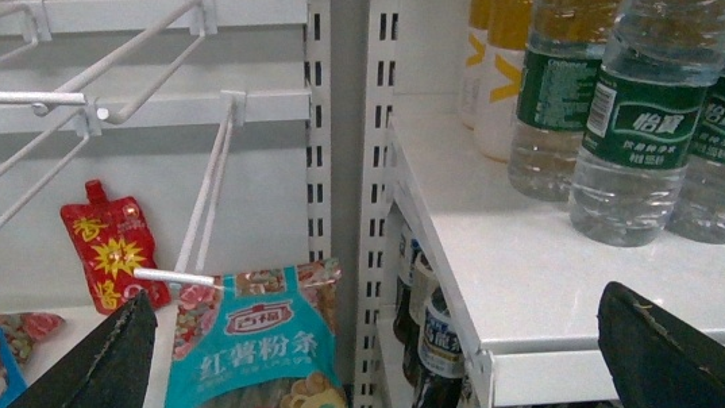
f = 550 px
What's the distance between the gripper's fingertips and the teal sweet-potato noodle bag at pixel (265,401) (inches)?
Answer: 17.1 inches
